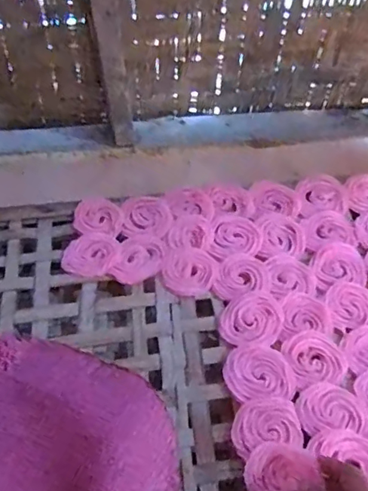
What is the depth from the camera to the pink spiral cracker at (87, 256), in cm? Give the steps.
Opposite edges: (62, 255), (117, 255)
Real size parallel to the image plane ~ 7.1 cm
Size in pixels = 117 - 62 = 55 px
Focal length ~ 480 px
Distance = focal length * real size / size in pixels = 480 * 7.1 / 55 = 62.0 cm
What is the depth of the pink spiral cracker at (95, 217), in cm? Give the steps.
Opposite edges: (73, 217), (123, 217)
Real size parallel to the image plane ~ 6.7 cm
Size in pixels = 123 - 73 = 50 px
Distance = focal length * real size / size in pixels = 480 * 6.7 / 50 = 64.3 cm
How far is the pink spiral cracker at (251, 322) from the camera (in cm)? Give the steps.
Opposite edges: (219, 319), (283, 319)
Real size parallel to the image plane ~ 7.6 cm
Size in pixels = 283 - 219 = 64 px
Distance = focal length * real size / size in pixels = 480 * 7.6 / 64 = 57.0 cm
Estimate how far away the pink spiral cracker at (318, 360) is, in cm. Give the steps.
Opposite edges: (310, 330), (335, 384)
Real size parallel to the image plane ~ 6.8 cm
Size in pixels = sqrt((335 - 310)**2 + (384 - 330)**2) = 60 px
Distance = focal length * real size / size in pixels = 480 * 6.8 / 60 = 54.4 cm
